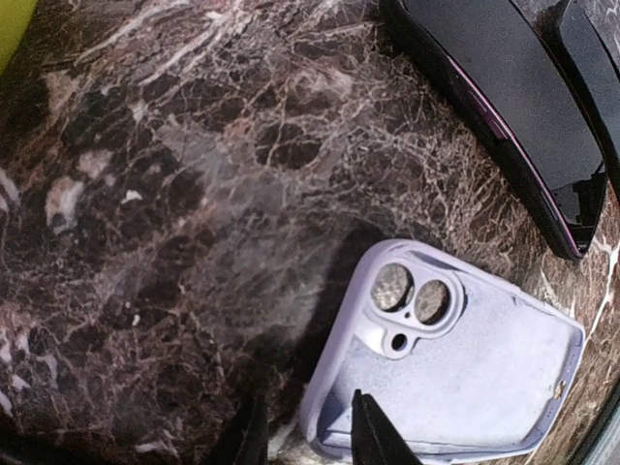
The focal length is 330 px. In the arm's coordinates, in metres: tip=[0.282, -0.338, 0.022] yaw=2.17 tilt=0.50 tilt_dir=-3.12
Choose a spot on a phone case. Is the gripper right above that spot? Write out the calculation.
Phone case: pixel (472, 383)
Spot straight below the gripper: (305, 403)
Offset right in the picture ≈ 0.073 m
Offset up in the picture ≈ -0.010 m, after correcting for the viewing angle (in raw pixels, the point is above the landing spot)
Picture right, in the arm's axes = (cos(yaw), sin(yaw)) = (cos(2.17), sin(2.17)) = (-0.564, 0.826)
Picture up, in the arm's axes = (-sin(yaw), cos(yaw)) = (-0.826, -0.564)
Move = offset right × picture right + offset up × picture up = 0.073 × (-0.564, 0.826) + (-0.010) × (-0.826, -0.564) = (-0.033, 0.066) m
Goal = tip + move = (0.282, -0.338) + (-0.033, 0.066) = (0.249, -0.272) m
Length of the move = √((-0.033)² + 0.066²) = 0.074 m
Lined up (within 0.02 m)? 0.074 ≥ 0.02, so no
